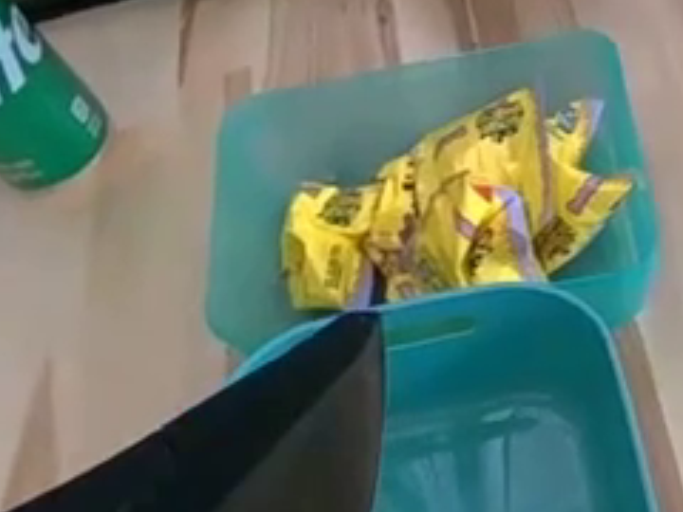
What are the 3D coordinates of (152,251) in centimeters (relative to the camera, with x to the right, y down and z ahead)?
(-9.3, -0.3, 50.4)

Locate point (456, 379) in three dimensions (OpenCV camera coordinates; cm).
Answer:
(4.9, 5.1, 38.6)

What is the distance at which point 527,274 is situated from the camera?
363 millimetres

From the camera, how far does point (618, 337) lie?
397 mm

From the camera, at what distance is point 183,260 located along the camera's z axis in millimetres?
494

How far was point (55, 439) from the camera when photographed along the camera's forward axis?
46.8 cm

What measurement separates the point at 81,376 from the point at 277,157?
0.462 ft

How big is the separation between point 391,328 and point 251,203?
0.12 metres

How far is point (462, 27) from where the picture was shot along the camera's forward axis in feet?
1.68

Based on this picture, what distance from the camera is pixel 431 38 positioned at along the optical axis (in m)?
0.52

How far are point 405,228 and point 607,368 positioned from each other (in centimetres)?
13.5

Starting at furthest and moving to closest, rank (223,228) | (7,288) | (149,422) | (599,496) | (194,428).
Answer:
(7,288), (149,422), (223,228), (599,496), (194,428)

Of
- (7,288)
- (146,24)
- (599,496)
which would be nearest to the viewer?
(599,496)

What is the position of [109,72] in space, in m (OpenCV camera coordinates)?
(-0.133, -0.110, 0.579)

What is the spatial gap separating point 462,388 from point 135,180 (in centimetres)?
23.3

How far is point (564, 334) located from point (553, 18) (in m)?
0.23

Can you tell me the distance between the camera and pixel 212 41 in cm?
56.7

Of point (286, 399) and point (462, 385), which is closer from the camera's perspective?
point (286, 399)

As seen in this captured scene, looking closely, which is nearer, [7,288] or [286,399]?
[286,399]

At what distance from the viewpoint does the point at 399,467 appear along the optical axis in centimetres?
40.0

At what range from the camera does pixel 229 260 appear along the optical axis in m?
0.42

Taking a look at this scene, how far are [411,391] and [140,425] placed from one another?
5.35 inches

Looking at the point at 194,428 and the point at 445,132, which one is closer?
the point at 194,428
